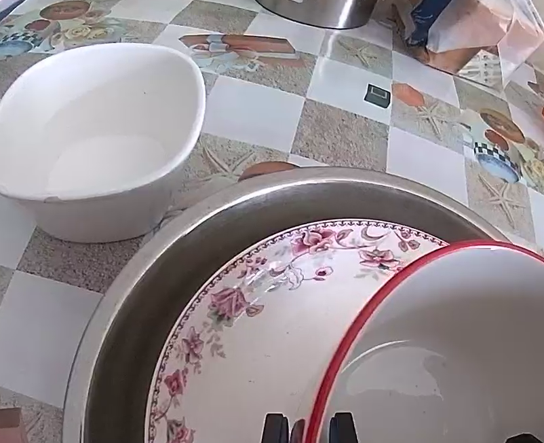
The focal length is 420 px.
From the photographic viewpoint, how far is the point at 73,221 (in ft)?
0.594

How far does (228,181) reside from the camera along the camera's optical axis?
0.253m

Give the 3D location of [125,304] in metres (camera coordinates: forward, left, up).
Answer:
(0.138, 0.052, -0.027)

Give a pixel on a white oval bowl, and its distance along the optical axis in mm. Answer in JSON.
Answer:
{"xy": [97, 138], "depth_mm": 255}

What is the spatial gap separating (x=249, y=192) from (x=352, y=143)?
0.141m

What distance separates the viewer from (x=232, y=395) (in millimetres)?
150

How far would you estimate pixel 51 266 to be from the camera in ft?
0.667

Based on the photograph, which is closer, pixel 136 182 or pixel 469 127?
pixel 136 182

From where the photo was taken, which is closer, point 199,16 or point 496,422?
point 496,422

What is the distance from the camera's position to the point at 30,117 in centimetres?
20.4

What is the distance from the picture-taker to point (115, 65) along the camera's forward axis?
21.9 cm

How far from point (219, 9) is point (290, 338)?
330mm

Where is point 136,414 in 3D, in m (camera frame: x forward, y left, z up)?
(0.120, 0.046, -0.060)

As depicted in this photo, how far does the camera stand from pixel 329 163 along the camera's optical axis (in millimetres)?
274

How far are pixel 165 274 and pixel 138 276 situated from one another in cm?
1.0

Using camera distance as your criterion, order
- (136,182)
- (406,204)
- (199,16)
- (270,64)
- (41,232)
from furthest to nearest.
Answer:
(199,16) > (270,64) > (41,232) > (406,204) > (136,182)

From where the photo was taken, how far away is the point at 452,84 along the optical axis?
0.368 metres

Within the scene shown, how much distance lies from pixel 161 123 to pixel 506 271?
20.8 cm
